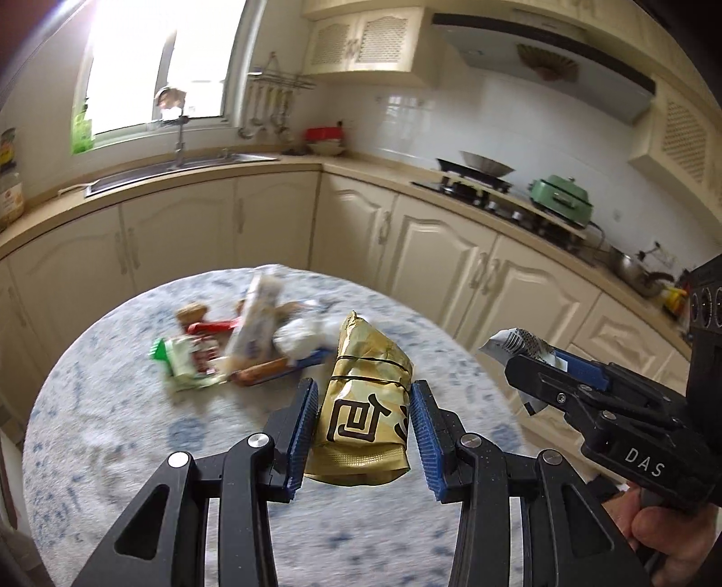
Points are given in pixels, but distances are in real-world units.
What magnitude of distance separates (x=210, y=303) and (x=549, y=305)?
37.28 inches

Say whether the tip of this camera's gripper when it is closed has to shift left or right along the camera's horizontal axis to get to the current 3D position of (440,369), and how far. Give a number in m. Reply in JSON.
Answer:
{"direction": "right", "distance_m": 0.088}

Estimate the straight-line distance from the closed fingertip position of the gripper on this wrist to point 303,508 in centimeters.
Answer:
11.6

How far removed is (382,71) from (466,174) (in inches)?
27.58

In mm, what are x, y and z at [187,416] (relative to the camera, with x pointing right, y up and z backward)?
(-150, -90, -197)

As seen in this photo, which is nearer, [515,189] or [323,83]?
[515,189]

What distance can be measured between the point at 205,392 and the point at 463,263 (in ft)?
2.963

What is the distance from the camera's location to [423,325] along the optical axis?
1.217 ft

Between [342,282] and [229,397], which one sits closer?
[229,397]

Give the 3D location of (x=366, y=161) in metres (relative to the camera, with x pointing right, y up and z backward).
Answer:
(0.022, 0.823, -1.424)

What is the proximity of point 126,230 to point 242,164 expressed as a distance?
471mm

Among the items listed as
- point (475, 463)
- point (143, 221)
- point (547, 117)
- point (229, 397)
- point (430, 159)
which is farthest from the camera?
point (430, 159)

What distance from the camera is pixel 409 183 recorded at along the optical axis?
985 millimetres

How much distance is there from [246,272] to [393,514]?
1.206 feet

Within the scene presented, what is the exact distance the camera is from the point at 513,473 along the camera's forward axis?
64 mm

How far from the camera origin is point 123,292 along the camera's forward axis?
0.648m

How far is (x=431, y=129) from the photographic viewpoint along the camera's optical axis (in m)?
1.216

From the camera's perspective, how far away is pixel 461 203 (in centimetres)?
85.3

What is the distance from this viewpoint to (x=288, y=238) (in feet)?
3.849

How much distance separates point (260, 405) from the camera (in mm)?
226

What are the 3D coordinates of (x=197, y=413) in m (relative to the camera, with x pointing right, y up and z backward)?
(-0.142, -0.088, -0.202)

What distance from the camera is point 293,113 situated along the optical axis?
1.331 metres

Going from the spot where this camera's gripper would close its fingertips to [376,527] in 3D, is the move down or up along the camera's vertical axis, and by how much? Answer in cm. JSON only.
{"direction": "down", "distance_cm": 11.8}

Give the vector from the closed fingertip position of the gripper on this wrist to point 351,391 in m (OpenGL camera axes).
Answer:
(-0.004, 0.003, 0.021)

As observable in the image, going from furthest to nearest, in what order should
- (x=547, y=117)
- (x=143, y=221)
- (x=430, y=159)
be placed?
(x=430, y=159) > (x=547, y=117) > (x=143, y=221)

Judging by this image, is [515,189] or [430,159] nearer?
[515,189]

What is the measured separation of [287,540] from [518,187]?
141.2 centimetres
